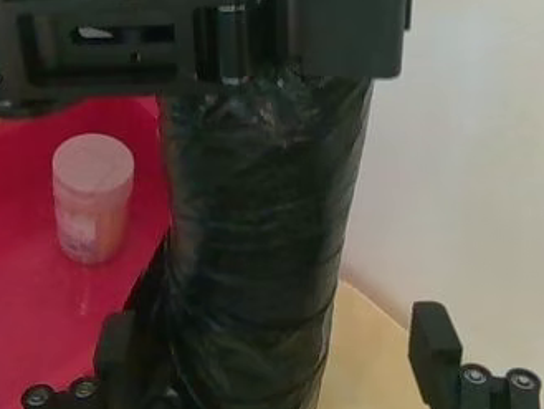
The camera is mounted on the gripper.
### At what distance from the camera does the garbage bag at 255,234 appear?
14.4 centimetres

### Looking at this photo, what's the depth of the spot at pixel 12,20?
10.8 centimetres

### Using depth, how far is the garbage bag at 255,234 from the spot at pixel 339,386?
29.2 centimetres

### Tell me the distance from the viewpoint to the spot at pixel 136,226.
45.7 centimetres

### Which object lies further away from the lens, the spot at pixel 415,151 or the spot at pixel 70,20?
The spot at pixel 415,151

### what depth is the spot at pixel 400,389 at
38.3 centimetres

